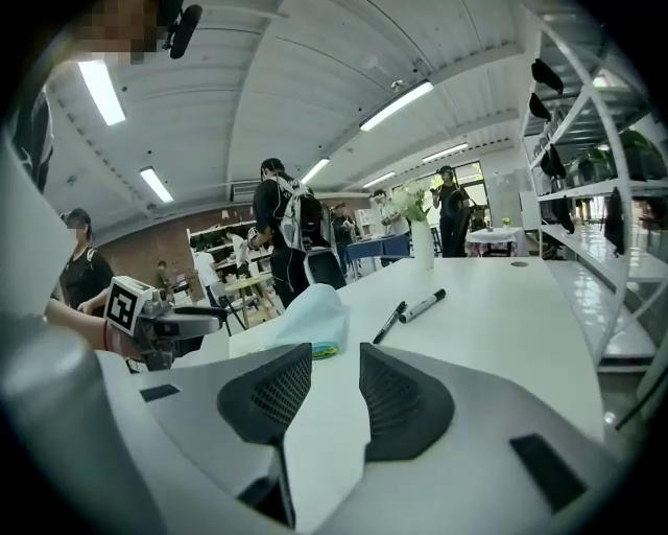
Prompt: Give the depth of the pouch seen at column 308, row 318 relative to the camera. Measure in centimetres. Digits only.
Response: 30.6

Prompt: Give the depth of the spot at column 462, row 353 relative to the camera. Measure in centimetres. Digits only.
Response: 16.4

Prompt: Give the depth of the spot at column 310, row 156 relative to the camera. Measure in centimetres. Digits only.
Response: 304.3

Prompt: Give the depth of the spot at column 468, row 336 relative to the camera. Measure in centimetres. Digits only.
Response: 18.7

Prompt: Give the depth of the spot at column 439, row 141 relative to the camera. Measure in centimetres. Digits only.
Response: 264.0

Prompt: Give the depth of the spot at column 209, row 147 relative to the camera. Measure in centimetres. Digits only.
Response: 174.3

